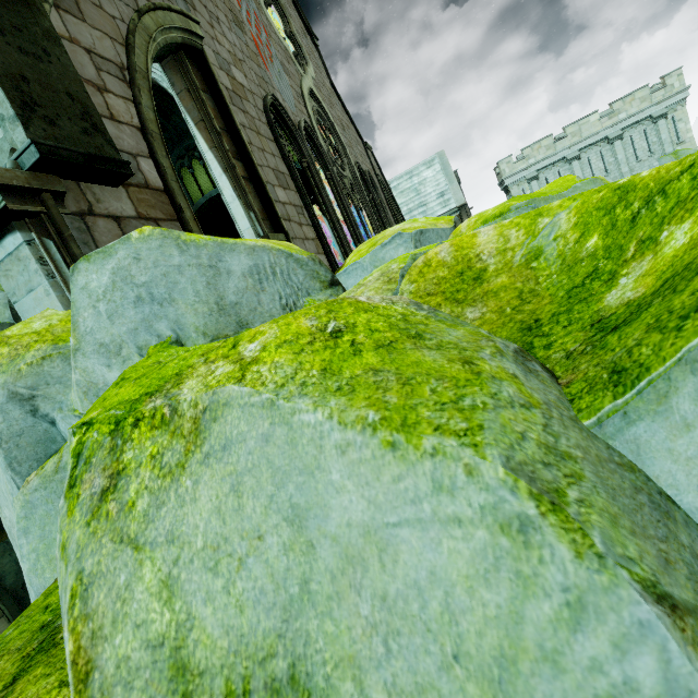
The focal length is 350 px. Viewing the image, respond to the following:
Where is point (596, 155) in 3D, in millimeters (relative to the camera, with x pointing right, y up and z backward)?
(21378, 16753, -30203)

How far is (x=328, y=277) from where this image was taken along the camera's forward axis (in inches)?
112

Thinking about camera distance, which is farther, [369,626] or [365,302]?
[365,302]

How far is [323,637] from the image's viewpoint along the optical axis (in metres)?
0.70

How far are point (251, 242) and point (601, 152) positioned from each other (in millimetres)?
38977

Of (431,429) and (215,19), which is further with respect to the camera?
(215,19)

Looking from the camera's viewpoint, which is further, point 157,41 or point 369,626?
point 157,41

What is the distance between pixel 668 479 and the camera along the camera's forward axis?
795mm

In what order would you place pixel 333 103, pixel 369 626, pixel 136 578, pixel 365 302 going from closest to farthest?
1. pixel 369 626
2. pixel 136 578
3. pixel 365 302
4. pixel 333 103

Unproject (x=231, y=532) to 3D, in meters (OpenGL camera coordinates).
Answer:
(-0.28, -0.44, -0.83)

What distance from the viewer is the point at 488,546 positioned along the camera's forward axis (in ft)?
1.95

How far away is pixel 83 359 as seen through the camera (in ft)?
8.00

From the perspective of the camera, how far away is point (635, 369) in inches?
31.2

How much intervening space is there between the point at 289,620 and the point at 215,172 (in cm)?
785

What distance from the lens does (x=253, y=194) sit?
24.3ft

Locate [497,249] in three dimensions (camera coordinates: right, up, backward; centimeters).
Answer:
(76, 51, -178)

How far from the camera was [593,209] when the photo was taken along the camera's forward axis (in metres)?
1.46

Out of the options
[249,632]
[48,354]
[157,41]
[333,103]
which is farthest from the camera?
[333,103]

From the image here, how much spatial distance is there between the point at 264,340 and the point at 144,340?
1.79 m

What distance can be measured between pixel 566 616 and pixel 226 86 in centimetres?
967

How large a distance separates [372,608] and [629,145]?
4114 cm

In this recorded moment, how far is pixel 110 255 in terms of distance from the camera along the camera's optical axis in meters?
2.52

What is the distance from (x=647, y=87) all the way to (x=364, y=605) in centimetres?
4207
